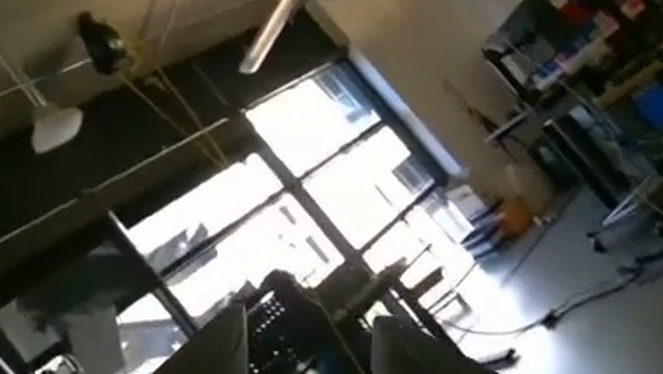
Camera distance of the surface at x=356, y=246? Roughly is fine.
4.7 meters.
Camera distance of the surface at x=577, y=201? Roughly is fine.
5.2 meters.
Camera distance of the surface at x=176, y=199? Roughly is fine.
4.1 meters.
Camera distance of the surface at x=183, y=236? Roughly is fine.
4.0 meters.
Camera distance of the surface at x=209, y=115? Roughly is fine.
4.5 meters.
